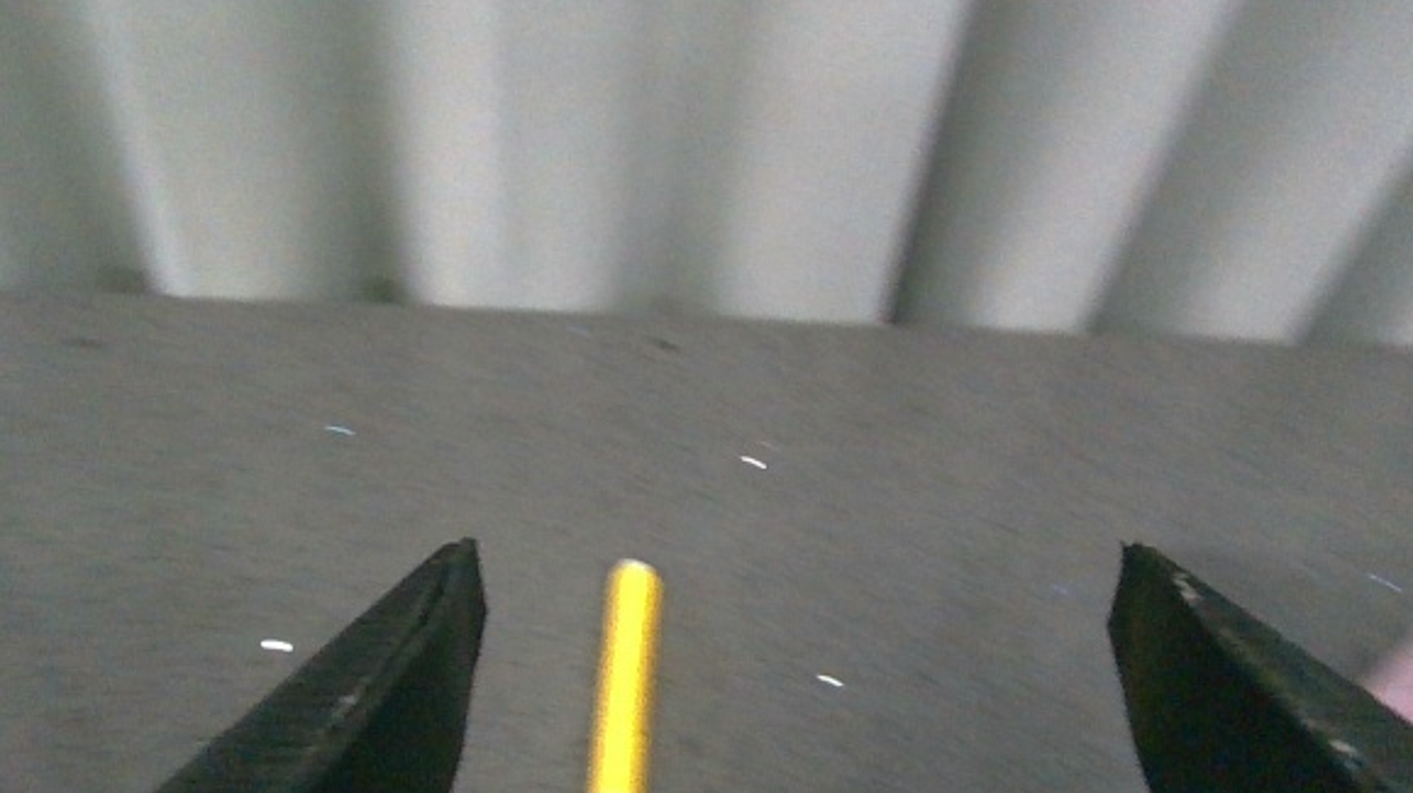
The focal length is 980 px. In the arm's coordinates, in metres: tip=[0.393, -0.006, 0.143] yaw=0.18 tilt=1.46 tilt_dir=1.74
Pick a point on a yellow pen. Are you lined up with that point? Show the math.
Yellow pen: at (623, 767)
Spot straight below the gripper: below the picture
Gap right in the picture ≈ -0.003 m
Gap up in the picture ≈ 0.119 m
Picture right, in the arm's axes = (cos(yaw), sin(yaw)) = (cos(0.18), sin(0.18)) = (0.984, 0.179)
Picture up, in the arm's axes = (-sin(yaw), cos(yaw)) = (-0.179, 0.984)
Move = gap right * picture right + gap up * picture up = -0.003 * (0.984, 0.179) + 0.119 * (-0.179, 0.984) = (-0.024, 0.117) m
Target = tip + move = (0.393, -0.006) + (-0.024, 0.117) = (0.369, 0.111) m
Length of the move = sqrt((-0.024)^2 + 0.117^2) = 0.119 m
Lined up (within 0.02 m)? 0.119 >= 0.02, so no
